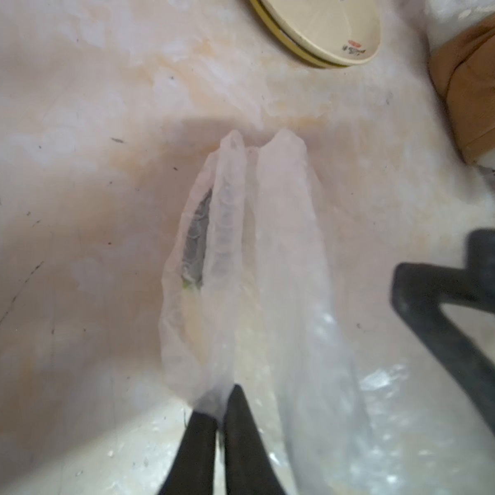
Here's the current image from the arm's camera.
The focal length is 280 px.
### Which horizontal and vertical shift centers the end effector on the yellow plate at <334, 28>? Answer in a sentence.
The horizontal and vertical correction to target the yellow plate at <334, 28> is 10.5 centimetres to the right and 13.8 centimetres up.

### Determine if the end effector, advanced 40 centimetres along its pointing direction, would still be short of the yellow plate at <334, 28>. Reply YES or NO.
NO

